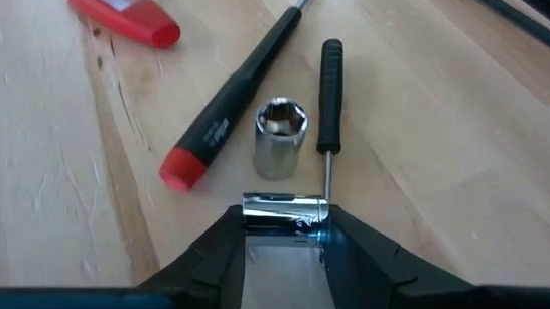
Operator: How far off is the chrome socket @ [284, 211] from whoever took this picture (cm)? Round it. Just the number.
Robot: 10
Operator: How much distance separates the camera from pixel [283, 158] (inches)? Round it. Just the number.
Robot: 4
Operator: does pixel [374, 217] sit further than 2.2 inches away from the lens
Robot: Yes
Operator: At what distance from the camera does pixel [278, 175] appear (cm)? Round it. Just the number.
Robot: 12
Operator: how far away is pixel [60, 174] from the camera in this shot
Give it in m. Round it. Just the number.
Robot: 0.12
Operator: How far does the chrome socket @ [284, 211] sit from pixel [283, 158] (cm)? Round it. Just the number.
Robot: 2
